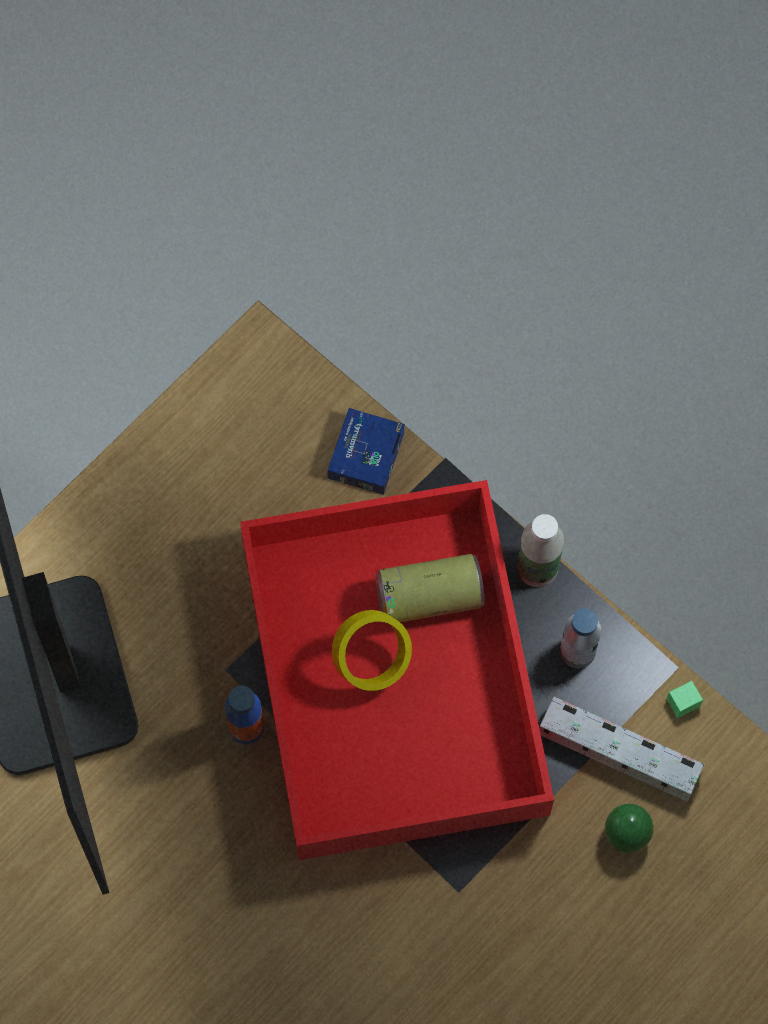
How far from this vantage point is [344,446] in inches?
130.55

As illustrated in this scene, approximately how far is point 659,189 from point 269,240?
0.639 metres

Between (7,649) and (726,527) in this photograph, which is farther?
(726,527)

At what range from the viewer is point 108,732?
126.38 inches

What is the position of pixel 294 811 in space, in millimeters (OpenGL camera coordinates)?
(-103, -344, -3111)

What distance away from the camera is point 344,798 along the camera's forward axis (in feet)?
10.467

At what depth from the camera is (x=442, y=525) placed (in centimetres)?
330.9

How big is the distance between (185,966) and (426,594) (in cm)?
51.7

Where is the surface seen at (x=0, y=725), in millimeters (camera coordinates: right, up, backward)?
(-454, -253, -3212)

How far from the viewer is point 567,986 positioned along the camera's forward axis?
122.80 inches

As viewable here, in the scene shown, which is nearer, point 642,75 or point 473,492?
point 473,492

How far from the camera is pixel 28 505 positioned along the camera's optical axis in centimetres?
421.0

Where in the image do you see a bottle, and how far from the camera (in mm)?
(580,639), 3161 mm

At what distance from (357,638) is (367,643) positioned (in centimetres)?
1.4

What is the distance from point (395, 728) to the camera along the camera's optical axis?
10.565 feet

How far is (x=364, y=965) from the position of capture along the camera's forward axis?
10.257ft

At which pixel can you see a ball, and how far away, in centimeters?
[629, 828], 312.6 centimeters

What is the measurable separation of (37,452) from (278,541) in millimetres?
1039
